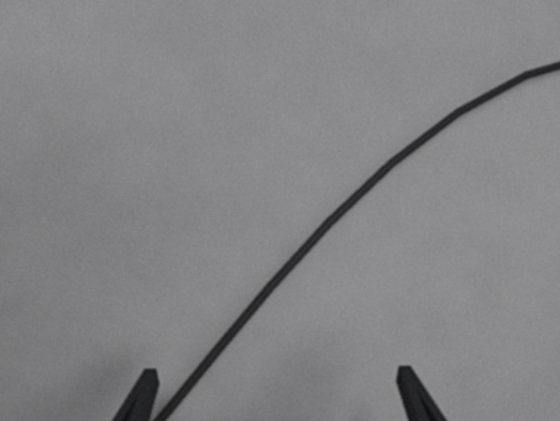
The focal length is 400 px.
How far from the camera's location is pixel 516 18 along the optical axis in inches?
6.15

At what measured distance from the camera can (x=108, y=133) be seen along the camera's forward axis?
121 millimetres

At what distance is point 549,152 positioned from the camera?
0.16 meters

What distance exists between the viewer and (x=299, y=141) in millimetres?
134

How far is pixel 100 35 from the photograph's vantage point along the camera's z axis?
0.12 metres

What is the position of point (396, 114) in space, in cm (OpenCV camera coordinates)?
(4.1, -3.4, 14.3)

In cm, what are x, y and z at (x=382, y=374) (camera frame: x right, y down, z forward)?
(3.5, 5.7, 13.5)

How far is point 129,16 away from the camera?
0.12 m

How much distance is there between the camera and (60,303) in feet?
0.38

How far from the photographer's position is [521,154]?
0.15 meters

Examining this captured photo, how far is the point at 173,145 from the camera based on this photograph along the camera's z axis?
0.12m
